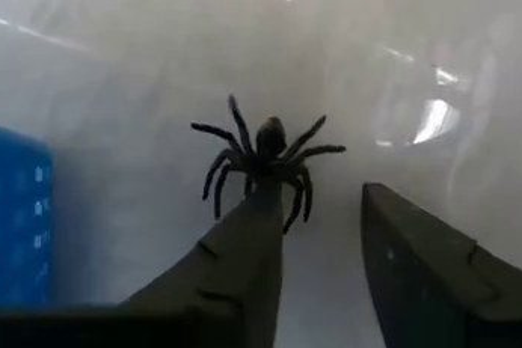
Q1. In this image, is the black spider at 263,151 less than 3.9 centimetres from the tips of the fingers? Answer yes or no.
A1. yes

